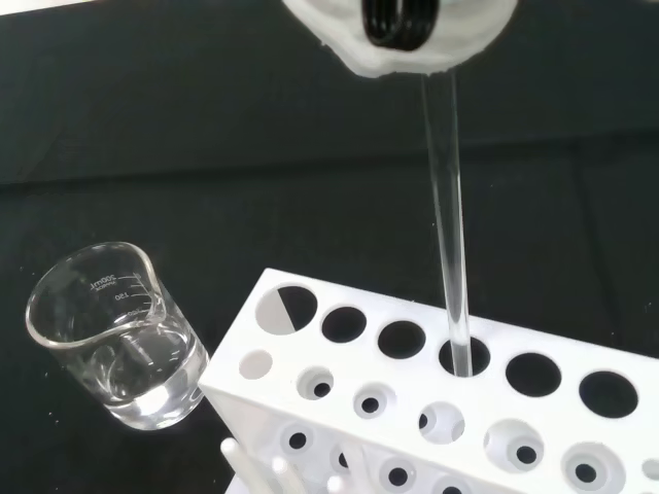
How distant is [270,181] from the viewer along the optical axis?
0.51 meters

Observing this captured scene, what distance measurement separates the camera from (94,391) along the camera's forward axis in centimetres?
34.3

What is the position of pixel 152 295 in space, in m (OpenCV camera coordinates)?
(-0.092, 0.024, 0.322)

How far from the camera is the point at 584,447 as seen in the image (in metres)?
0.24

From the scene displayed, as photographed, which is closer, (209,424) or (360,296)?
(360,296)

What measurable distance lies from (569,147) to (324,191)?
0.612 feet

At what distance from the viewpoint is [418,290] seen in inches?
16.21

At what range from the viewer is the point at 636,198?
1.414ft

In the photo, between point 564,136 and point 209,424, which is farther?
point 564,136

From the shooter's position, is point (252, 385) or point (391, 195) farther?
point (391, 195)

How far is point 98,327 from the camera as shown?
1.235ft

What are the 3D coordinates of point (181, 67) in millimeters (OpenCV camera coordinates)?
(-154, -185, 646)

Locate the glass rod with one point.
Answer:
(450, 237)

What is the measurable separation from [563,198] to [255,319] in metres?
0.25

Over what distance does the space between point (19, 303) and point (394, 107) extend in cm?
33.6

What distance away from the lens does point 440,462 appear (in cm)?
24.6

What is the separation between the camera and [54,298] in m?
0.34

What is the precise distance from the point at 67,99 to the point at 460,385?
54.0cm
